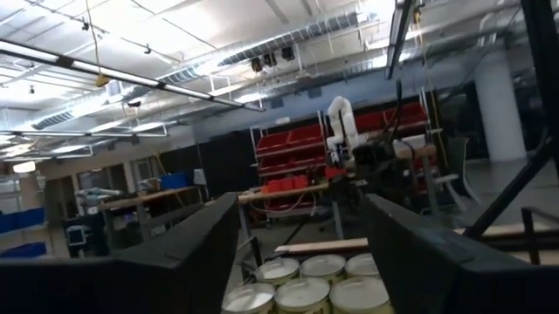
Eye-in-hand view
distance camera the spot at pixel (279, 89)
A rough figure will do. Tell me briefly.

The camera is separated from the spot at pixel (279, 89) by 518 centimetres.

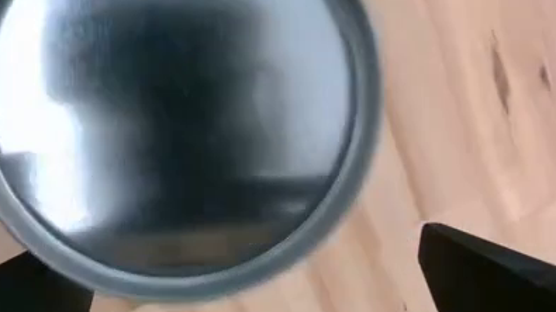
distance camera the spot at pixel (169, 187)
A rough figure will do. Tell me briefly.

The camera is separated from the spot at pixel (169, 187) by 8 centimetres.

